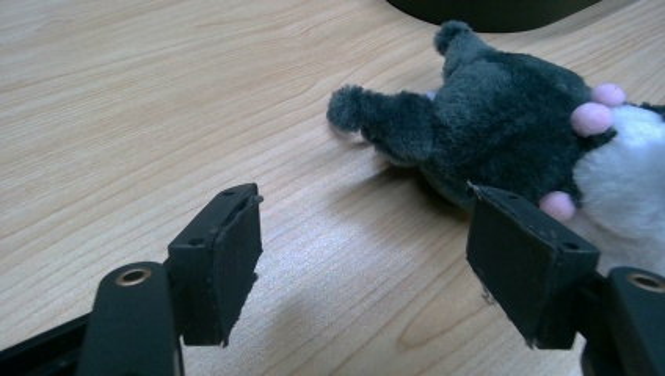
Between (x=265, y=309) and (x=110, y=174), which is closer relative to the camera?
(x=265, y=309)

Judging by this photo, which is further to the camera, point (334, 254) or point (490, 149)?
point (334, 254)

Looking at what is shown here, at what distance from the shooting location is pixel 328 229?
139 mm

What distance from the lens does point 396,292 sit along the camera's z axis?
0.12 meters

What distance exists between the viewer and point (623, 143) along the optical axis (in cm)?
9.9

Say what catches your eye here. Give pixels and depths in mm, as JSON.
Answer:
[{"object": "plush toy", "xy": [502, 141], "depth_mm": 109}]

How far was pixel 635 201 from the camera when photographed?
0.10 meters

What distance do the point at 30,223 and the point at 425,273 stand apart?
0.16 meters

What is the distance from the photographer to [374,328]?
0.12m

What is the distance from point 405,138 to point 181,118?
12.1 cm

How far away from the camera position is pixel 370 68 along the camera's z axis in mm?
200

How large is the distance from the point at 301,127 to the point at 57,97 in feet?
0.45

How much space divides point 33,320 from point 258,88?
5.49 inches

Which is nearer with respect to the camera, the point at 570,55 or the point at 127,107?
the point at 127,107

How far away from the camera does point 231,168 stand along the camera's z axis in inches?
6.19

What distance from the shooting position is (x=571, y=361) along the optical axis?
0.333 ft

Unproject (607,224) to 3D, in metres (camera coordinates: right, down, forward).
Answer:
(0.083, 0.011, 0.102)

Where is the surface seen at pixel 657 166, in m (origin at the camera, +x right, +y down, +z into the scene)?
(0.089, -0.006, 0.093)
